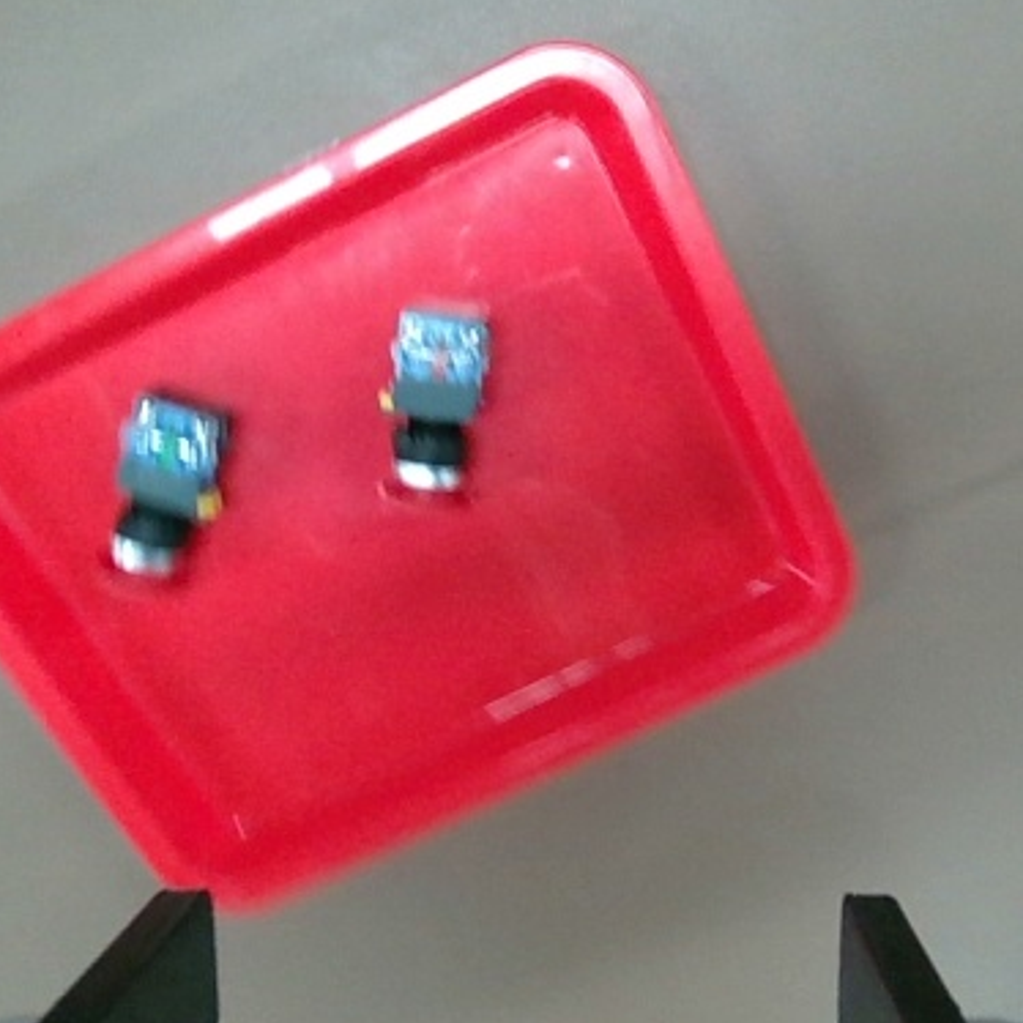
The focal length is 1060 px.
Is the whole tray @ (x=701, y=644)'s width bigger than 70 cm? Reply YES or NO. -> NO.
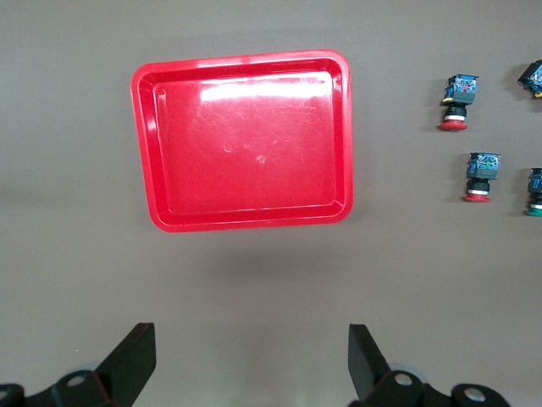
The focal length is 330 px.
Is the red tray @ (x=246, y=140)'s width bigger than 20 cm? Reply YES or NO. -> YES.
